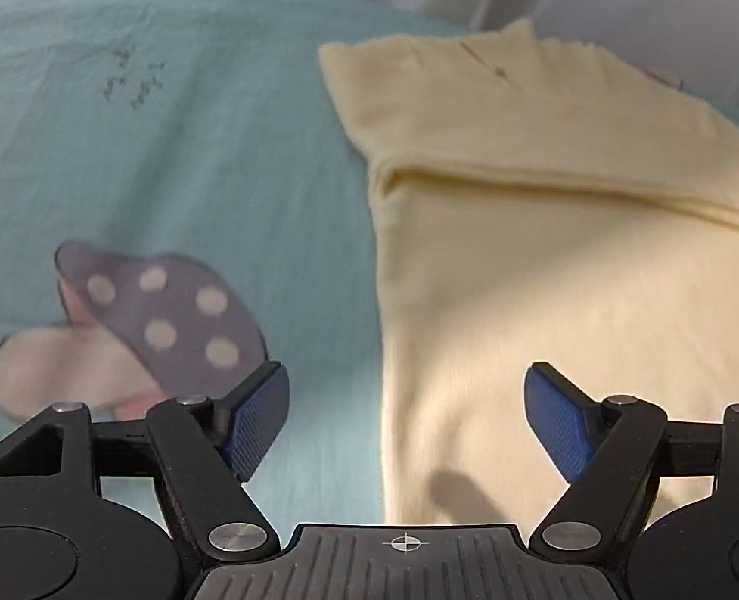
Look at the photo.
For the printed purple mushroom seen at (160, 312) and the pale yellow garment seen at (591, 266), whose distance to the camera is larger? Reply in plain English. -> Between the printed purple mushroom seen at (160, 312) and the pale yellow garment seen at (591, 266), the more distant from the lens is the pale yellow garment.
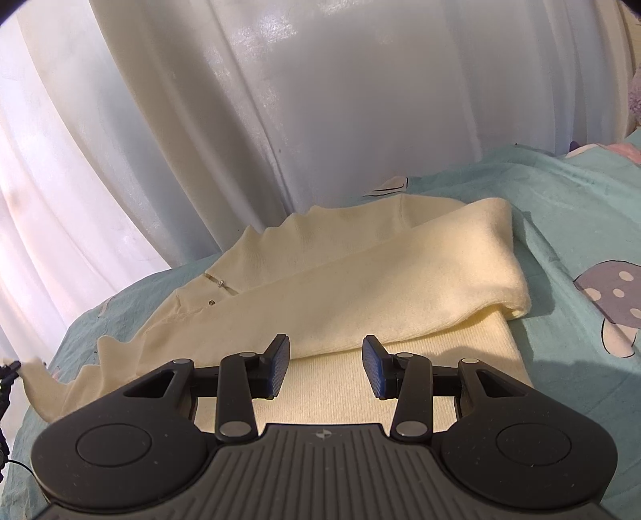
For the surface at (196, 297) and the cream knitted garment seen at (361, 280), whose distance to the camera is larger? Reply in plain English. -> Between the surface at (196, 297) and the cream knitted garment seen at (361, 280), the more distant from the lens is the surface at (196, 297).
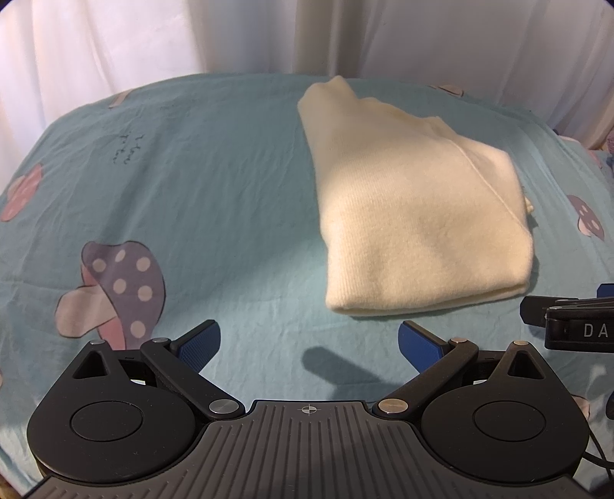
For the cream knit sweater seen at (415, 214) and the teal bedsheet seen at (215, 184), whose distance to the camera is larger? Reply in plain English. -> Between the cream knit sweater seen at (415, 214) and the teal bedsheet seen at (215, 184), the more distant from the lens is the teal bedsheet.
